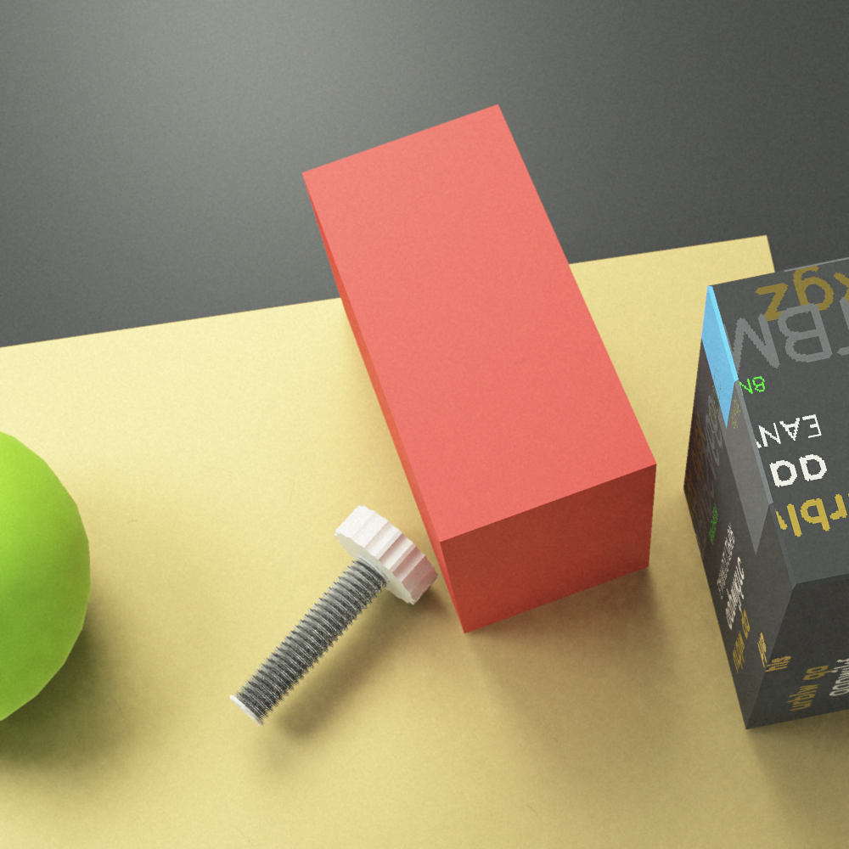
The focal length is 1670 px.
Input: Can you tell how far the bolt seen at column 340, row 605 is from the camera? Reply in plain English.
Output: The bolt seen at column 340, row 605 sits about 440 mm away.
Input: Could you estimate how far the block seen at column 486, row 368 is from the camera? Reply in plain English.
Output: Somewhere near 401 mm.
Input: Which is at less depth: the spot at pixel column 16, row 310 or the spot at pixel column 714, row 551? Reply in plain English.
Output: The spot at pixel column 714, row 551 is in front.
Input: How far away does the spot at pixel column 739, row 88 sit from the point where this was shot? Reply in plain English.
Output: Roughly 514 mm.
